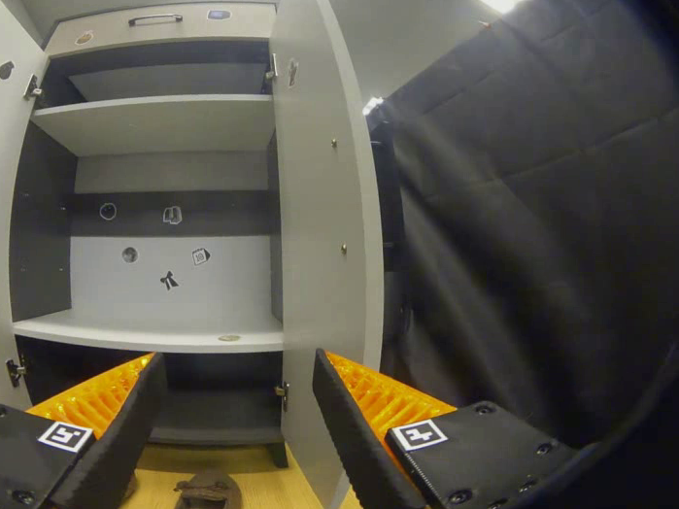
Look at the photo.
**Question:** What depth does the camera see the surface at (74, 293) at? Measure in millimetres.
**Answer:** ~530 millimetres

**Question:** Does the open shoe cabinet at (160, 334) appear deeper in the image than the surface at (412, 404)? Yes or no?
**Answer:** yes

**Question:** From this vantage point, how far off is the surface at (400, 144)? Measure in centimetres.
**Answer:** ~133.0 centimetres

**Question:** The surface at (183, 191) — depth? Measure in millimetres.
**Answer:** ~640 millimetres

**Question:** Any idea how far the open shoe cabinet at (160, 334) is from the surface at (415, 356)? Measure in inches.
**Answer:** ~43.0 inches

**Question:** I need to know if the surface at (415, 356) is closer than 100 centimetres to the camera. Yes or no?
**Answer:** no

